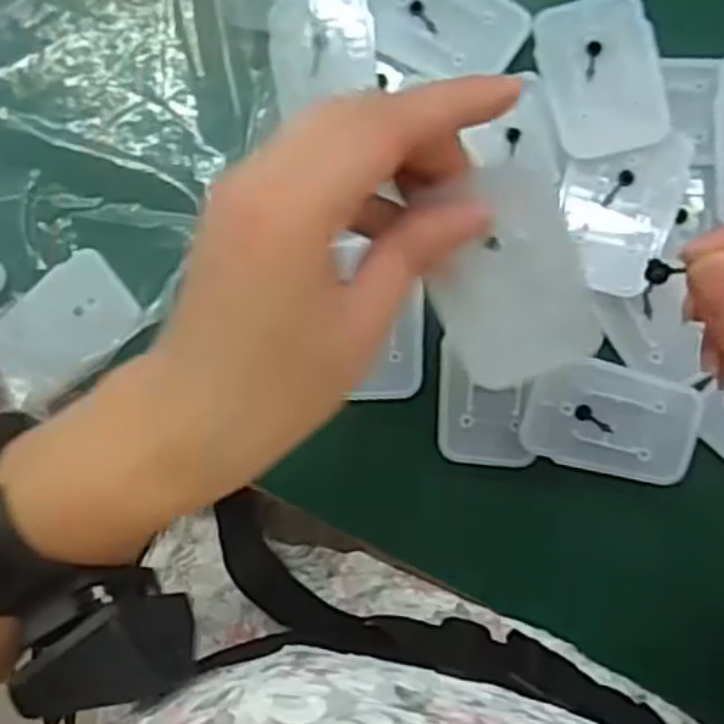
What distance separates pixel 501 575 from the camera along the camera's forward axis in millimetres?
442

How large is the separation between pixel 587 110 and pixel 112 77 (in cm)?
20.6

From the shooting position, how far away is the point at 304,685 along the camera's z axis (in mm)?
235

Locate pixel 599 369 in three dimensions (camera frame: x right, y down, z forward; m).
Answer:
(0.100, 0.004, 0.363)

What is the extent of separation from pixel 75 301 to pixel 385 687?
0.227m

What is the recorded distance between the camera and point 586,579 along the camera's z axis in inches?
16.57

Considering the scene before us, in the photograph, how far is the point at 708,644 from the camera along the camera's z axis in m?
0.378

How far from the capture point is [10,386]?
349mm

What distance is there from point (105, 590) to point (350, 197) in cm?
14.7

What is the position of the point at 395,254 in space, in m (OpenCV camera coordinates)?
(0.009, -0.030, 0.240)

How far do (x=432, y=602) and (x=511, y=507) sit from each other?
0.333ft

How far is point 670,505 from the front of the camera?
1.317 feet

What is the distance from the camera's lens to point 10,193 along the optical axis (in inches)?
14.91

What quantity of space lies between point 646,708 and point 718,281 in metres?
0.204

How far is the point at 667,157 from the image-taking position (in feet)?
1.143

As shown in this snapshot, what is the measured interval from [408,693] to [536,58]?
258 mm

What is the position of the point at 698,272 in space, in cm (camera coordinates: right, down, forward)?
(8.7, -2.3, 22.5)

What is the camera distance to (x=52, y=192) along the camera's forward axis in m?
0.379
